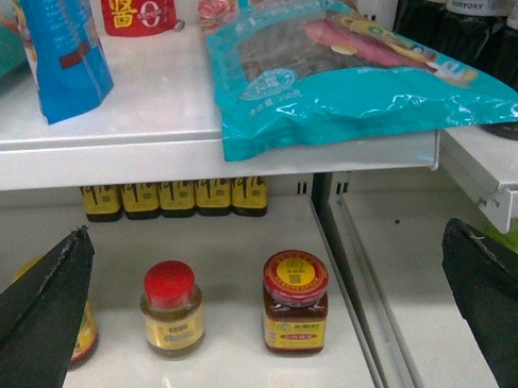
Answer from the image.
The sideways correction needed to align the end effector with the teal packet seen at (307, 72) is fifty-three millimetres to the right.
The remaining forward travel before the fingers are even with the teal packet seen at (307, 72) is two hundred twenty-three millimetres.
